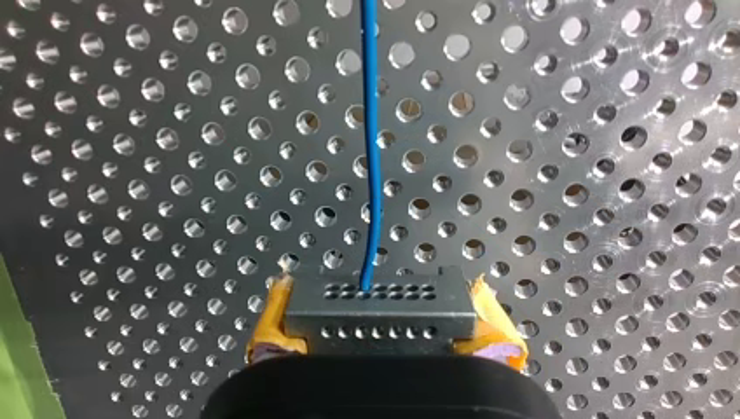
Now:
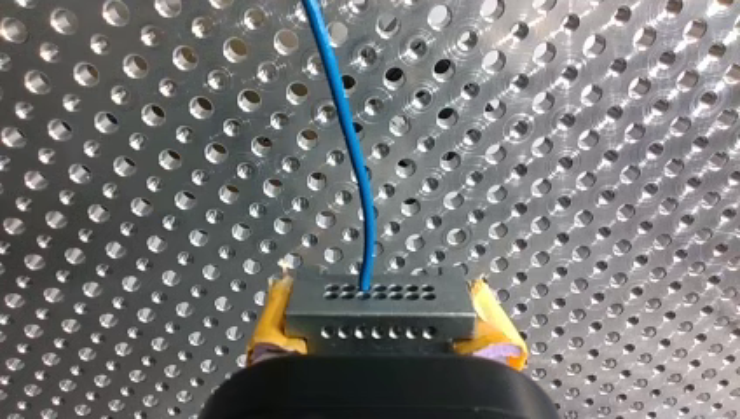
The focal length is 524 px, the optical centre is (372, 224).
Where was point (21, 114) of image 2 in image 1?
[386, 191]
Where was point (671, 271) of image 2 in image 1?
out of view
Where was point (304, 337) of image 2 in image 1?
moved
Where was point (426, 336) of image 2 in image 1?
moved
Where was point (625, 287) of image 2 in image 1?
out of view
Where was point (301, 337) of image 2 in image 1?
moved
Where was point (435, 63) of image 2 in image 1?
out of view
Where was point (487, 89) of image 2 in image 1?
out of view
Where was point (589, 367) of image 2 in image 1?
out of view
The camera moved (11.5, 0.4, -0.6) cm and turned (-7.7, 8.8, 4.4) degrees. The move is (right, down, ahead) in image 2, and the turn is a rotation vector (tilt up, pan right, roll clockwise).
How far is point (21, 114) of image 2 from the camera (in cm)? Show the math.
In image 1: (386, 191)
Lens distortion: small
Corrected for the turn = (386, 191) rotated by (7.7, -8.8, -4.4) degrees = (299, 121)
Shift in x = 299 - 21 = 278 px
Pixels from centre = 299 - 372 = -73 px
Depth = (focal length * move right - pixels from centre * move ahead) / shift = (524 * 11.5 - (-73) * (-0.6)) / 278 = (6026 - 43.8) / 278 = 5982.2 / 278 = 21.5 cm
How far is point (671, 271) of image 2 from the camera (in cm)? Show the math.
In image 1: out of view, so can't triangulate
Estimated depth: about 27.0 cm
